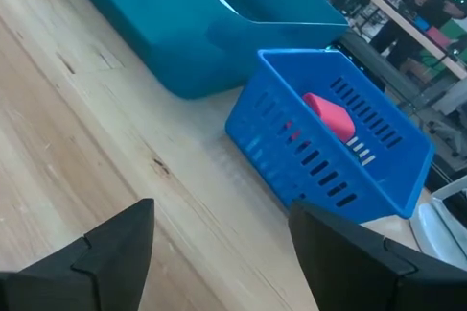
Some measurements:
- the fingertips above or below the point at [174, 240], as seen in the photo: above
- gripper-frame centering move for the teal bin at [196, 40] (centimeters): 1.0 left / 5.5 up
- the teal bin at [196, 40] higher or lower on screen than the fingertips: higher
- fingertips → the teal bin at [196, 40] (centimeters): 11.0
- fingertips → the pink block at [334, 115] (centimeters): 16.9
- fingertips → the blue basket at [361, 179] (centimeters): 8.2
